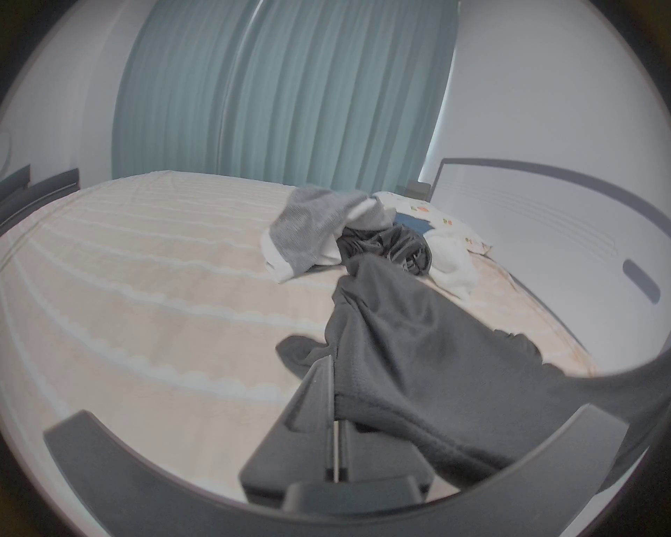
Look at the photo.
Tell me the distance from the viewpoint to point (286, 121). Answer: 1.144 metres
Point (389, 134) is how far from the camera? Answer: 1.231 metres
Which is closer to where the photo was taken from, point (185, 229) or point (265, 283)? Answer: Point (265, 283)
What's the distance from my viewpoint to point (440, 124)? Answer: 1.082 metres
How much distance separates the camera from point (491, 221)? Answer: 0.622 metres
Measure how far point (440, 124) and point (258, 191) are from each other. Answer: 1.475 metres
